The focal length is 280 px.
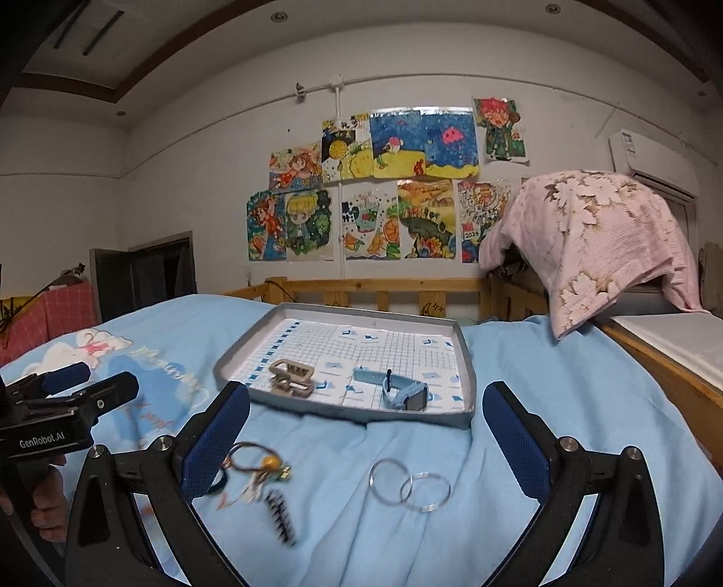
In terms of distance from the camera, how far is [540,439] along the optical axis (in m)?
0.061

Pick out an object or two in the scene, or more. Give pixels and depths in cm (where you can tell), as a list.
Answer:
- pink flowery blanket [600,235]
- white air conditioner [650,156]
- wooden bed rail [385,289]: 123.8 cm
- light blue bed sheet [565,383]: 27.0 cm

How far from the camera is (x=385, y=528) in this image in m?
0.158

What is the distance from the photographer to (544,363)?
1.089ft

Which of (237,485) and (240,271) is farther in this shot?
(240,271)

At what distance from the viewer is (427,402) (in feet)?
1.117

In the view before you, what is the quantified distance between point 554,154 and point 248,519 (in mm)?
1581

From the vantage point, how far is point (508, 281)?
0.975 meters

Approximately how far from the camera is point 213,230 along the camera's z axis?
145.2 cm

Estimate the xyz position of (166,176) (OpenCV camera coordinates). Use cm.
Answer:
(-143.5, -93.1, 148.3)

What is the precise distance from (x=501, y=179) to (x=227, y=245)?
4.871ft

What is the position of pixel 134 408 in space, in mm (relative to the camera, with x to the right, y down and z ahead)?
(-294, 133, 247)

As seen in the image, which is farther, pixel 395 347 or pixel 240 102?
pixel 240 102

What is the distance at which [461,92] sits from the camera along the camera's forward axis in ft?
3.302

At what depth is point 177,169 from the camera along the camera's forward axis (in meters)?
1.444

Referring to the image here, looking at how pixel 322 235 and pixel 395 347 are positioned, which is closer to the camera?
pixel 395 347

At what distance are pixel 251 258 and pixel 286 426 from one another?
1300 mm

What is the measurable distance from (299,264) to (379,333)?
961 mm
